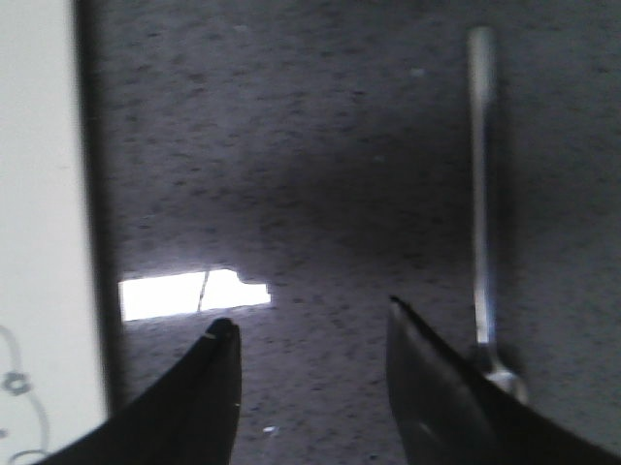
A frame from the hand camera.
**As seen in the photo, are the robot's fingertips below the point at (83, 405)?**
No

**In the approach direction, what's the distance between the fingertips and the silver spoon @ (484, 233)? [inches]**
3.7 inches

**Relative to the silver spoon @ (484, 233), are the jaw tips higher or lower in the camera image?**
Lower

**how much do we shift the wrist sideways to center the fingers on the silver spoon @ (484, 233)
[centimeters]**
Right: 7.3 centimeters

